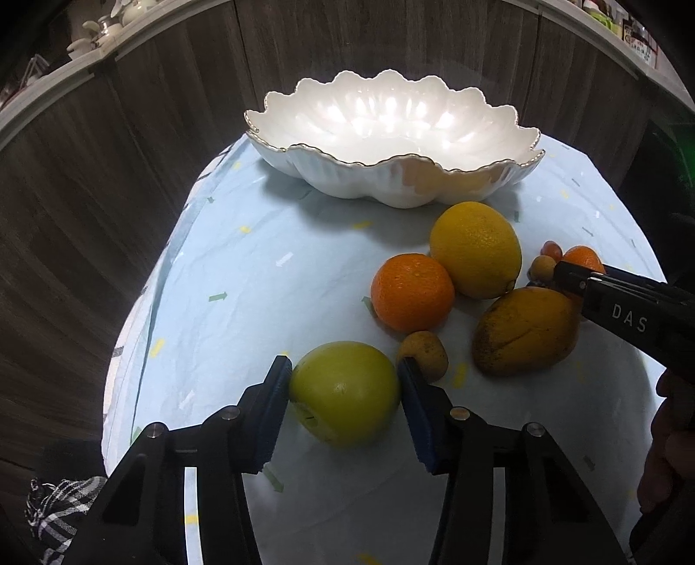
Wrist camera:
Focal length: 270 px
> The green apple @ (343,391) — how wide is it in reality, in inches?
1.7 in
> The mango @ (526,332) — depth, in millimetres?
114 mm
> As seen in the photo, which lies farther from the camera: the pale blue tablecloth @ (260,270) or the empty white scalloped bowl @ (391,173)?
the pale blue tablecloth
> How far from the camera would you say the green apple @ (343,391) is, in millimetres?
93 mm
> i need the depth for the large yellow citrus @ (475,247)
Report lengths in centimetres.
12.6 cm
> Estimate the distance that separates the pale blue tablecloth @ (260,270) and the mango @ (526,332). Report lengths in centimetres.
16.8 cm
